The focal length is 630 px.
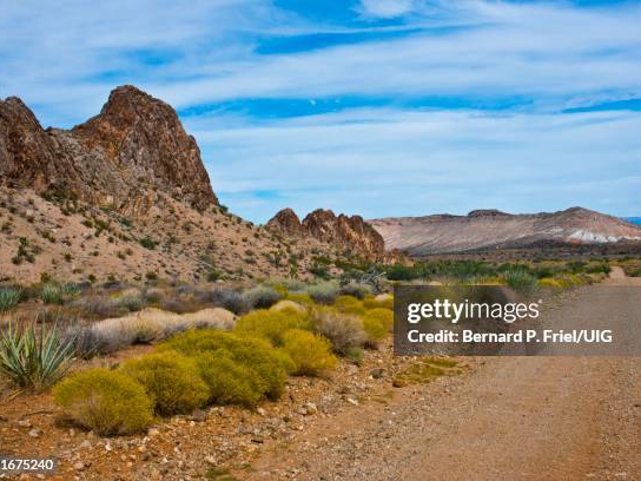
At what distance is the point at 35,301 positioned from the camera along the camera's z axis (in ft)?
72.4

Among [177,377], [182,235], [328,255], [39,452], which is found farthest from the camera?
[328,255]

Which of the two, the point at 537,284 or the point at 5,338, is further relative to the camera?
the point at 537,284

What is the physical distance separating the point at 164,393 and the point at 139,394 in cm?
65

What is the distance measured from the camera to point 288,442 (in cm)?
842

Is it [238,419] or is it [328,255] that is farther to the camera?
[328,255]

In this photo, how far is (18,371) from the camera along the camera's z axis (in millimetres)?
8626

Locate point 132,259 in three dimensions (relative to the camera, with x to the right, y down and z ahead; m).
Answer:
(-11.25, 1.17, 37.59)

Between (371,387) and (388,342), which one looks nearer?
(371,387)

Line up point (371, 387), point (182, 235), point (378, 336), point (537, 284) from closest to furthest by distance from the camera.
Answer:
point (371, 387) → point (378, 336) → point (537, 284) → point (182, 235)

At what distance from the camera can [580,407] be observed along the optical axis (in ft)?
32.0

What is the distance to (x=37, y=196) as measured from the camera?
3867 centimetres

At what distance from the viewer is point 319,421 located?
958 cm

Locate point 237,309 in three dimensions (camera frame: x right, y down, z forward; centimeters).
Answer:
(-262, 218, 1979)

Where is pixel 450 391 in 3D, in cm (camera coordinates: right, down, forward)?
(239, 278, 1145)

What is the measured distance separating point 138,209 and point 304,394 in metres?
39.1

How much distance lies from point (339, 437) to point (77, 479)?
359cm

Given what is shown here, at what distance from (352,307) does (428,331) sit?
10.2 feet

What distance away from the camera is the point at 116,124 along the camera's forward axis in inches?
2051

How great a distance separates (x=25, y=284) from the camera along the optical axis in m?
28.6

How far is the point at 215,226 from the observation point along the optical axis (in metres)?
51.7

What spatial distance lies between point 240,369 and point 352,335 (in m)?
5.11

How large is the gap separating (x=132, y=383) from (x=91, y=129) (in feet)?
156
